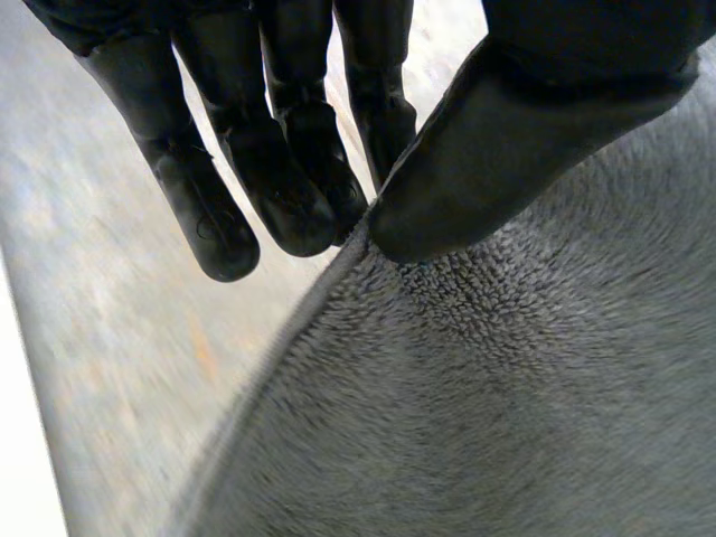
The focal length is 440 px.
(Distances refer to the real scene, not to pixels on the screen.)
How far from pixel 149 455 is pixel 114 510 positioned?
2.84 inches

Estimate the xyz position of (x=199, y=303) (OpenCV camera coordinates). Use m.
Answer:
(-0.225, 0.044, 0.618)

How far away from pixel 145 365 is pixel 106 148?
0.361 metres

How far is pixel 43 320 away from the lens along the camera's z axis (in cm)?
61.7

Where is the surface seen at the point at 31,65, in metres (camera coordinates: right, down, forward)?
(-0.563, -0.357, 0.750)

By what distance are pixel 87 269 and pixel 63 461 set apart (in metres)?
0.262

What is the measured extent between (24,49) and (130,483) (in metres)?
0.749

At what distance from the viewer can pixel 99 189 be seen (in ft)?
2.227

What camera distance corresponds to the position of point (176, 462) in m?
0.560

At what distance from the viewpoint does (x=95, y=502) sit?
0.546 m

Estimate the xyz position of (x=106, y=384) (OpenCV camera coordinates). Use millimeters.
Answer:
(-342, 152, 590)

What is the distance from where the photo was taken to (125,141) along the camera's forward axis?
70.4 cm

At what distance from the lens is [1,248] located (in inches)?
25.49

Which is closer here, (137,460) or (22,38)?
(137,460)

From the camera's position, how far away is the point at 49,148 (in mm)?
703

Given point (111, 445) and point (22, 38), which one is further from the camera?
point (22, 38)

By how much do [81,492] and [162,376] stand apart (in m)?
0.168

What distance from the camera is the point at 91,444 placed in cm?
56.7

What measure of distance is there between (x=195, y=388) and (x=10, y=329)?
10.63 inches

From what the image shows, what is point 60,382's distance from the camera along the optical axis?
1.941 feet
